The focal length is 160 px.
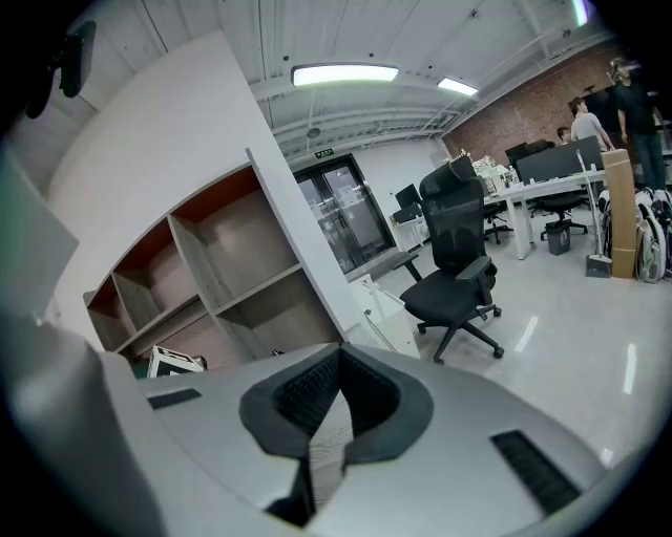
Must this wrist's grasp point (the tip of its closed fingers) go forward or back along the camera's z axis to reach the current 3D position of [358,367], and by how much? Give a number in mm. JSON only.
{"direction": "back", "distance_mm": 22}

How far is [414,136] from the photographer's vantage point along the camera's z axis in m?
3.386

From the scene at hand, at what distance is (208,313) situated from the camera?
1.326 ft

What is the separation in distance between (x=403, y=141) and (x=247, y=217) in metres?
4.670

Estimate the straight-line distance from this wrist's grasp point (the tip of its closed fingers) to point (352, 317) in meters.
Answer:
0.429

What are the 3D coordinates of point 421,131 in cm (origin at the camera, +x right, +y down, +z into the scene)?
(202.9, -340.6, 304.7)

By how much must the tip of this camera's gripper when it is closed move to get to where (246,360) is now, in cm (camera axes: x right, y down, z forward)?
(-23.3, 18.6, 22.4)

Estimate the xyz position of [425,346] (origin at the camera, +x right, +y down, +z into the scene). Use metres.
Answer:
(0.665, 0.641, 1.088)

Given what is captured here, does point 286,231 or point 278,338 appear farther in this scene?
point 278,338

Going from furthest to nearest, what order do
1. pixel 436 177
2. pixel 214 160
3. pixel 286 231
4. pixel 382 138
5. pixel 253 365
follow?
pixel 382 138, pixel 436 177, pixel 214 160, pixel 286 231, pixel 253 365

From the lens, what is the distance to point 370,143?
3.075 meters

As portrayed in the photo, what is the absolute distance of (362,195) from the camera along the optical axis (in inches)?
130.42

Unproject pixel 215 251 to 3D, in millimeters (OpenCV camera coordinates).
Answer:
(-380, -44, 406)

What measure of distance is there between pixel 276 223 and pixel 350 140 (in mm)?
3444

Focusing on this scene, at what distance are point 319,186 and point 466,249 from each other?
119.41 inches

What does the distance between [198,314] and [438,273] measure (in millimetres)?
1399

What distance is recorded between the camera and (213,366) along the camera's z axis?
0.413m

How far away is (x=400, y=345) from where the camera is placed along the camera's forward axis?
86.0cm

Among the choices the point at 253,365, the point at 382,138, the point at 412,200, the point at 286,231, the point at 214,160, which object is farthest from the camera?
the point at 382,138

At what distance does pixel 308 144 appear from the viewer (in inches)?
92.52

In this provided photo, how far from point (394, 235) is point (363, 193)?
45.57 inches

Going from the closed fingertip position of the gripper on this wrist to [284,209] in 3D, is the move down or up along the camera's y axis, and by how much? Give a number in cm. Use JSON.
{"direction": "up", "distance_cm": 22.3}

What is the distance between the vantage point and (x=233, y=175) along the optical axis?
30.5cm

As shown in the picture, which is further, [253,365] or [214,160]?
[214,160]

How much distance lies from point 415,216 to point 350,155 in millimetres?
2013

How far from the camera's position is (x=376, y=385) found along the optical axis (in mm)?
70

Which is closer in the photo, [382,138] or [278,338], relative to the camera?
[278,338]
